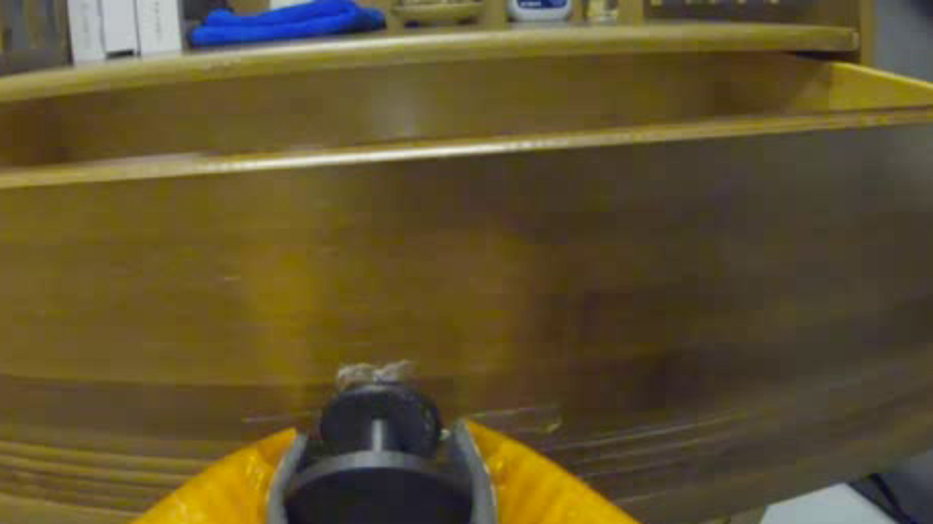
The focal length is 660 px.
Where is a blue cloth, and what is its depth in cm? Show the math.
Pixel: (321, 17)
Edge pixels: (193, 30), (376, 12)
Size in pixels = √((376 - 193)² + (30 - 12)²) = 184 px
Physical size ≈ 14.8 cm
Distance from the camera = focal length × physical size / size in pixels = 660 × 14.8 / 184 = 53.1 cm
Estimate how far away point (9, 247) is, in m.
0.130
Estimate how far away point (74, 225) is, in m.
0.129
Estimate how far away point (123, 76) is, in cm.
30.3
